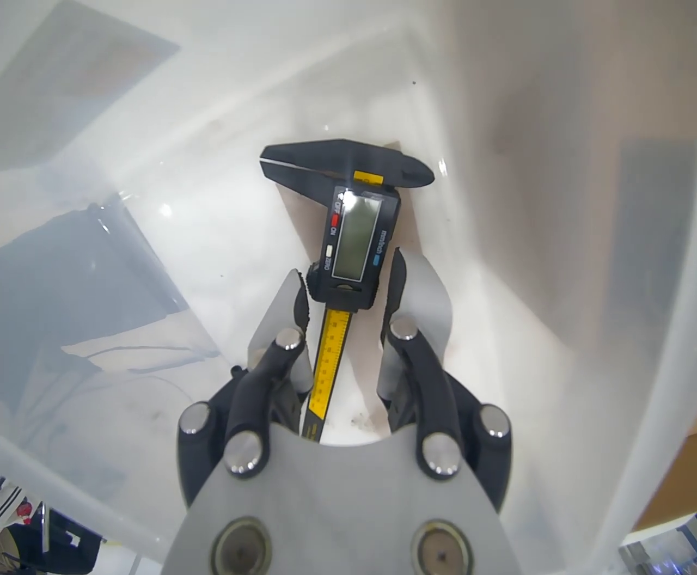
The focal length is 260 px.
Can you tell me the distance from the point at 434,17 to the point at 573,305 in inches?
6.42

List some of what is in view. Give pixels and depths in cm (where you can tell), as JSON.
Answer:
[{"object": "clear bin", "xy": [544, 218]}, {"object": "caliper", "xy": [356, 239], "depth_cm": 10.8}]

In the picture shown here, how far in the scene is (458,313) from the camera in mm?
152

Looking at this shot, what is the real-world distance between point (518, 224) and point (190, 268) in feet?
0.567

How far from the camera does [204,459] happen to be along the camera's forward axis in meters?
0.060

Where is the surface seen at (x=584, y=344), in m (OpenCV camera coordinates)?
(0.154, 0.044, 0.163)

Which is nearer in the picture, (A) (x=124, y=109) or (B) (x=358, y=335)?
(A) (x=124, y=109)

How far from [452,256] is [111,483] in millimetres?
187

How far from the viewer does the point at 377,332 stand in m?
0.158

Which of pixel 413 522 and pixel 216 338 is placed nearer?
pixel 413 522

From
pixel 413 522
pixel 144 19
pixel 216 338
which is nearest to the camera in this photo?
pixel 413 522

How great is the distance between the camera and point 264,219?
12.7 centimetres

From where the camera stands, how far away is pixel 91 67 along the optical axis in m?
0.095

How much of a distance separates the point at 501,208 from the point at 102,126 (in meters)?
0.187

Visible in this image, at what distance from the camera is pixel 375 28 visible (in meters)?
0.092

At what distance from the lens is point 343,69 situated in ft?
0.324

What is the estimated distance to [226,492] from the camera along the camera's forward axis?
2.02 inches

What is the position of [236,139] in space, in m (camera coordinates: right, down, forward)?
(-0.049, -0.060, 0.111)
